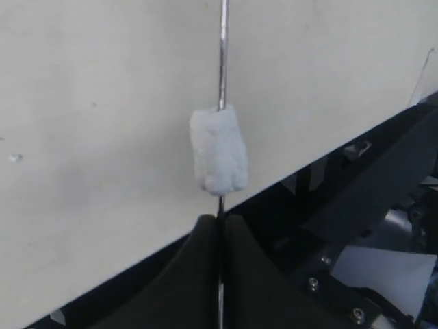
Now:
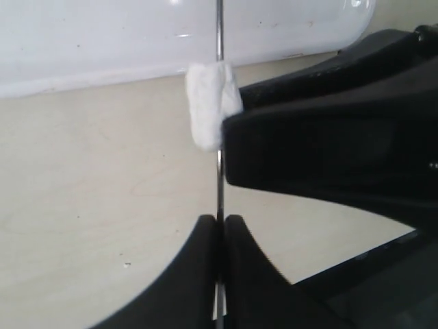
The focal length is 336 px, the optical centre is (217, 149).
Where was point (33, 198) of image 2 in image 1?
out of view
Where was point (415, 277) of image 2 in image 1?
[376, 191]
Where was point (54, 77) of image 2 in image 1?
out of view
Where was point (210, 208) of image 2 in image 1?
[141, 69]
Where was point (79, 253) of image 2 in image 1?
out of view
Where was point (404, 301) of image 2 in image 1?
[368, 220]
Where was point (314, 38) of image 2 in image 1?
out of view
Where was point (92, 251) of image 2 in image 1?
out of view
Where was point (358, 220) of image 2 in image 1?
[322, 109]
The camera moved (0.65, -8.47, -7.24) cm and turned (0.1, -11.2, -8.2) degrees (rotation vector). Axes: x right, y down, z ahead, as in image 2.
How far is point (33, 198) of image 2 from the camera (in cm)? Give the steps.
Same point in image 1: out of view, so can't triangulate
Depth by eye ≈ 18.8 cm
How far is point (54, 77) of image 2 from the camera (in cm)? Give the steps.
Same point in image 1: out of view, so can't triangulate
Depth by eye ≈ 17.0 cm
